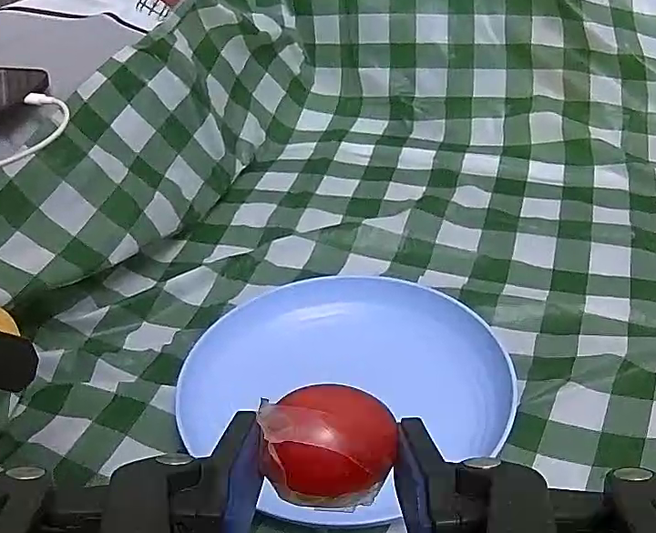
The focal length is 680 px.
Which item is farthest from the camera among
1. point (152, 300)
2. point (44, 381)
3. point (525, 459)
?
point (152, 300)

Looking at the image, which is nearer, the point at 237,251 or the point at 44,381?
the point at 44,381

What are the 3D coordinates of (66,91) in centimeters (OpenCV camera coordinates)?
(-20.6, -13.8, 49.8)

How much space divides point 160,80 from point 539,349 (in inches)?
15.06

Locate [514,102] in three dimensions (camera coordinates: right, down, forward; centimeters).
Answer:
(18.5, -16.4, 64.9)

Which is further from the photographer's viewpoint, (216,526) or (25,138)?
(25,138)

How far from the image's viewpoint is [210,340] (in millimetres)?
429

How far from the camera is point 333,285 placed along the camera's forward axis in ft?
1.534

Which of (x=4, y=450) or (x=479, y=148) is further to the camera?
(x=479, y=148)

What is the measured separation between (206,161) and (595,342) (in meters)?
0.359

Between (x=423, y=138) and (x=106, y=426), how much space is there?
42.4cm

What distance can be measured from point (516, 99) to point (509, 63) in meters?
0.040

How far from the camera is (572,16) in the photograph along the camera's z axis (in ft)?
2.008

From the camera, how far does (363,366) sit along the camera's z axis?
429 mm

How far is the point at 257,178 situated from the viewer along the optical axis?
63.7 cm

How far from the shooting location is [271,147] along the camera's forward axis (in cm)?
67.5

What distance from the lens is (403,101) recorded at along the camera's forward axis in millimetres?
694

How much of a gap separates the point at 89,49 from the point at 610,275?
465 mm

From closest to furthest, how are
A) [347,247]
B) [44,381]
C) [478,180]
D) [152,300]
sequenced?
[44,381] → [152,300] → [347,247] → [478,180]

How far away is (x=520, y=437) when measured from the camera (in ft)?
1.232

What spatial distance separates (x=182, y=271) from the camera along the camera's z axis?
524mm

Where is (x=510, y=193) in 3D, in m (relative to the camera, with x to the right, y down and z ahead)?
(0.160, -0.064, 0.580)

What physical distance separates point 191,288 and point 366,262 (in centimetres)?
13.4
